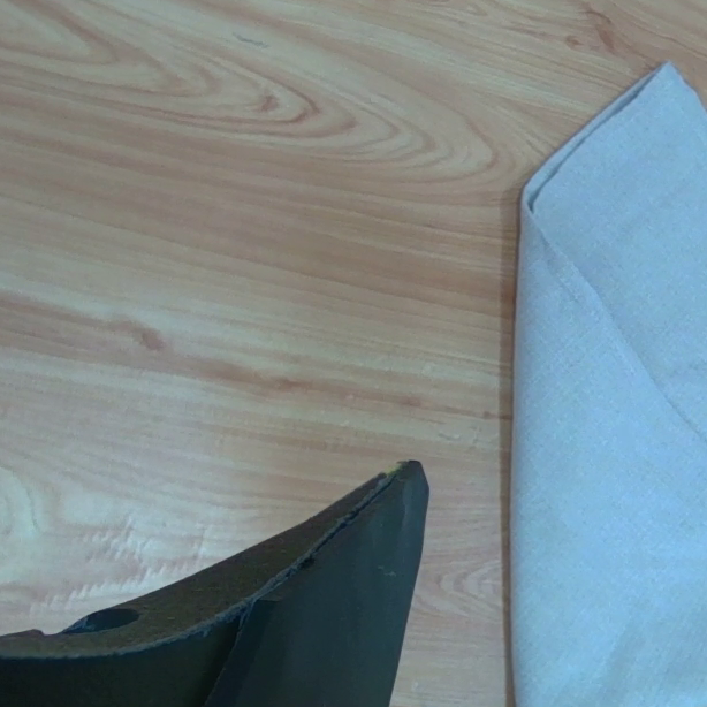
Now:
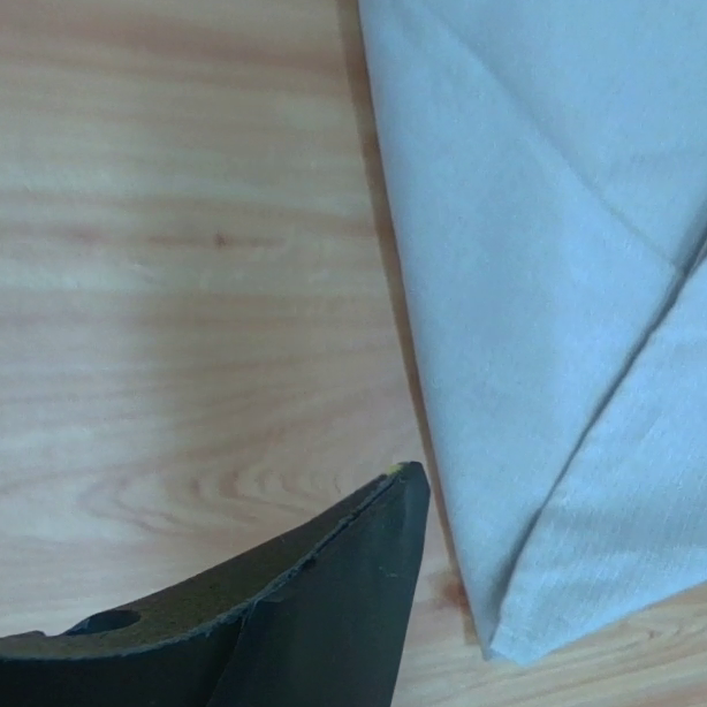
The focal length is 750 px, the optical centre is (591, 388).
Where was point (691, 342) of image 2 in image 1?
out of view
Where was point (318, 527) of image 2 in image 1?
on the gripper
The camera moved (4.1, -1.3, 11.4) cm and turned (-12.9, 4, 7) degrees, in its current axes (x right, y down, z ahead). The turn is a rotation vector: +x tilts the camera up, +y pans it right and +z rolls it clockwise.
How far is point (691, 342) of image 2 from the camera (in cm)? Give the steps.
In image 1: out of view, so can't triangulate
Estimated depth ≈ 33.7 cm
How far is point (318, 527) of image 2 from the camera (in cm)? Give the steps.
In image 1: it moves with the camera, so can't triangulate
Estimated depth ≈ 10.8 cm
